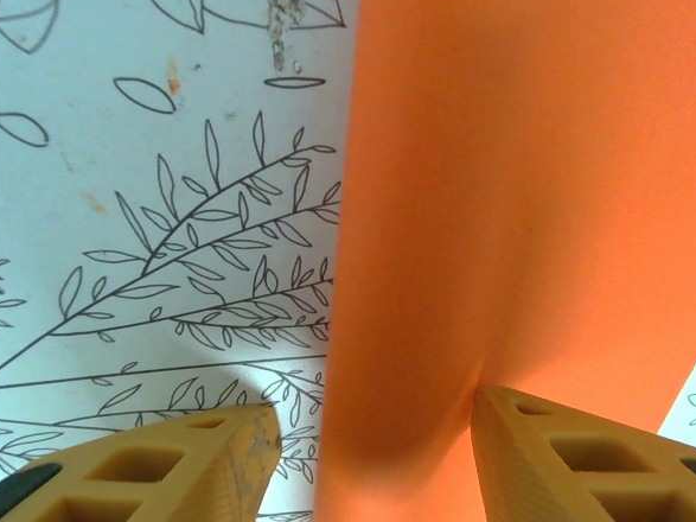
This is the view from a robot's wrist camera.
**Question:** Is the paper @ (x=165, y=100) sitting left or right of the fingertips?
[A] left
[B] right
**Answer:** A

**Question:** How far do I need to slide sideways to line up with the orange sheet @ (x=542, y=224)?
[A] right by 3.0 cm
[B] left by 3.0 cm
**Answer:** A

**Question:** Which way, up or down in its own camera frame, should the end effector shift to point directly at the paper @ (x=165, y=100)?
[A] up
[B] down
**Answer:** A

**Question:** Find the distance between the orange sheet and the camera.
[A] 7.9 cm
[B] 12.1 cm
**Answer:** A

